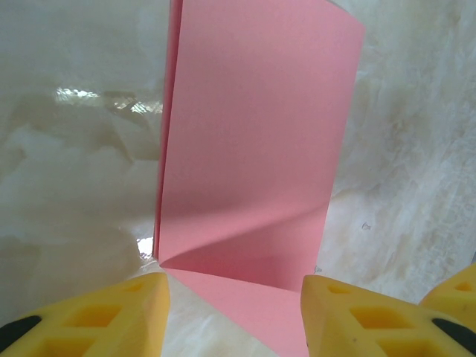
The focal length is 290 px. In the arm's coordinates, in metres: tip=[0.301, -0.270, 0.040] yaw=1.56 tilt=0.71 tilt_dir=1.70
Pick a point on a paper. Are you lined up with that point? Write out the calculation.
Paper: at (253, 134)
Going straight down, the gripper lands at: (192, 252)
Gap right in the picture ~ 0.030 m
Gap up in the picture ~ 0.042 m
Picture right, in the arm's axes = (cos(yaw), sin(yaw)) = (cos(1.56), sin(1.56)) = (0.011, 1.000)
Picture up, in the arm's axes = (-sin(yaw), cos(yaw)) = (-1.000, 0.011)
Move = gap right * picture right + gap up * picture up = 0.030 * (0.011, 1.000) + 0.042 * (-1.000, 0.011) = (-0.042, 0.030) m
Goal = tip + move = (0.301, -0.270) + (-0.042, 0.030) = (0.259, -0.240) m
Length of the move = sqrt((-0.042)**2 + 0.030**2) = 0.052 m
Lined up (within 0.02 m)? 0.052 >= 0.02, so no
